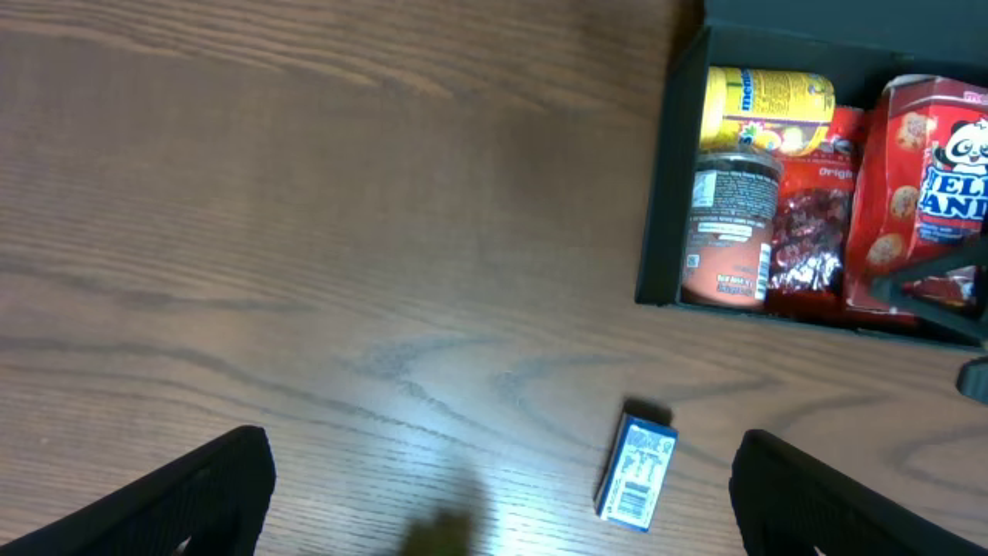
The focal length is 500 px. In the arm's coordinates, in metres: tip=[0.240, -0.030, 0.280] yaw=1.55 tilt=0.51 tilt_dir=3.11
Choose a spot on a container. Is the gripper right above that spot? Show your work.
Container: at (735, 183)
Where the gripper would land: (492, 342)
Error right in the image ≈ 0.155 m
Error up in the image ≈ 0.108 m
Image right, in the arm's axes = (cos(yaw), sin(yaw)) = (cos(1.55), sin(1.55)) = (0.021, 1.000)
Image up, in the arm's axes = (-sin(yaw), cos(yaw)) = (-1.000, 0.021)
Move = error right × image right + error up × image up = 0.155 × (0.021, 1.000) + 0.108 × (-1.000, 0.021) = (-0.105, 0.157) m
Goal = tip + move = (0.240, -0.030) + (-0.105, 0.157) = (0.135, 0.127) m
Length of the move = √((-0.105)² + 0.157²) = 0.189 m
Lined up (within 0.02 m)? 0.189 ≥ 0.02, so no
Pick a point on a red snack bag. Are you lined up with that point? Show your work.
Red snack bag: at (920, 198)
Where the gripper would land: (492, 342)
Error right in the image ≈ 0.258 m
Error up in the image ≈ 0.095 m
Image right, in the arm's axes = (cos(yaw), sin(yaw)) = (cos(1.55), sin(1.55)) = (0.021, 1.000)
Image up, in the arm's axes = (-sin(yaw), cos(yaw)) = (-1.000, 0.021)
Move = error right × image right + error up × image up = 0.258 × (0.021, 1.000) + 0.095 × (-1.000, 0.021) = (-0.090, 0.260) m
Goal = tip + move = (0.240, -0.030) + (-0.090, 0.260) = (0.150, 0.230) m
Length of the move = √((-0.090)² + 0.260²) = 0.275 m
Lined up (within 0.02 m)? 0.275 ≥ 0.02, so no
